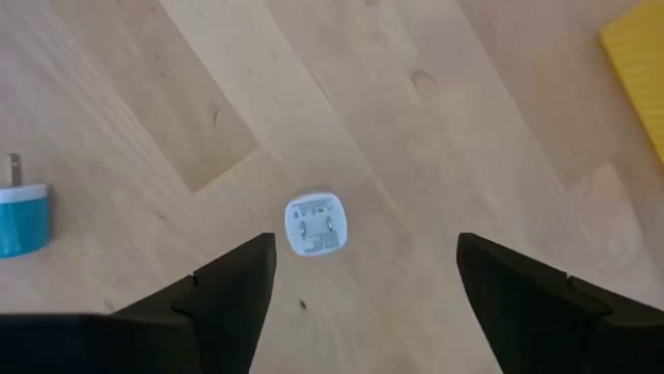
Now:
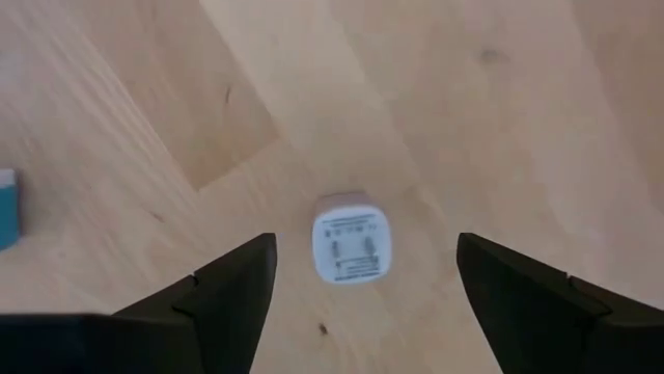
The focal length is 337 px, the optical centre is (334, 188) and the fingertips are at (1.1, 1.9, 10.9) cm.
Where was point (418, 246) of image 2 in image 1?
[376, 228]
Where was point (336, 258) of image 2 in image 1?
[304, 234]
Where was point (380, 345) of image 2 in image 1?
[350, 314]
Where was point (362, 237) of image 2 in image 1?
[323, 216]
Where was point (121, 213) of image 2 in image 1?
[133, 216]
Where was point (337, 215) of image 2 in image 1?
[303, 200]
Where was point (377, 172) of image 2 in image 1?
[337, 171]
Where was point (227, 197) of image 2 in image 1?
[218, 198]
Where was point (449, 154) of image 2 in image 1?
[395, 152]
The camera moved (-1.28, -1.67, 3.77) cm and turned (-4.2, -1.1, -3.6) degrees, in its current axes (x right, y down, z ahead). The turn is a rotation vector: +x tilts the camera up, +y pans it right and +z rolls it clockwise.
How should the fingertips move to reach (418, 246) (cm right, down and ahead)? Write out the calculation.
In image 1: (376, 228)
Lens distortion: small
Corrected for the turn = (376, 228) rotated by (4.2, 1.1, 3.6) degrees = (380, 206)
Disparity in y = 206 - 246 = -40 px
Pixels from centre = 206 - 188 = 18 px
Depth = (focal length * move down - pixels from centre * move ahead) / disparity = (337 * (-1.67) - 18 * 3.77) / (-40) = (-562.79 - 67.86) / (-40) = -630.65 / (-40) = 15.8 cm
Right of the camera = (x - centre x) * depth / focal length = (418 - 334) * 15.8 / 337 = 3.9 cm
Down from the camera = (y - centre y) * depth / focal length = (246 - 188) * 15.8 / 337 = 2.7 cm
From the fingertips = (right, down, depth) - fingertips = (3.9, 2.7, 15.8) - (1.1, 1.9, 10.9) = (2.8, 0.8, 4.9) cm
Between the fingers? no
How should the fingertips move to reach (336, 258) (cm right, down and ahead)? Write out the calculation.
In image 1: (304, 234)
Lens distortion: small
Corrected for the turn = (304, 234) rotated by (4.2, 1.1, 3.6) degrees = (309, 207)
Disparity in y = 207 - 258 = -51 px
Pixels from centre = 207 - 188 = 19 px
Depth = (focal length * move down - pixels from centre * move ahead) / disparity = (337 * (-1.67) - 19 * 3.77) / (-51) = (-562.79 - 71.63) / (-51) = -634.42 / (-51) = 12.4 cm
Right of the camera = (x - centre x) * depth / focal length = (336 - 334) * 12.4 / 337 = 0.1 cm
Down from the camera = (y - centre y) * depth / focal length = (258 - 188) * 12.4 / 337 = 2.6 cm
From the fingertips = (right, down, depth) - fingertips = (0.1, 2.6, 12.4) - (1.1, 1.9, 10.9) = (-1.0, 0.7, 1.5) cm
Between the fingers? maybe
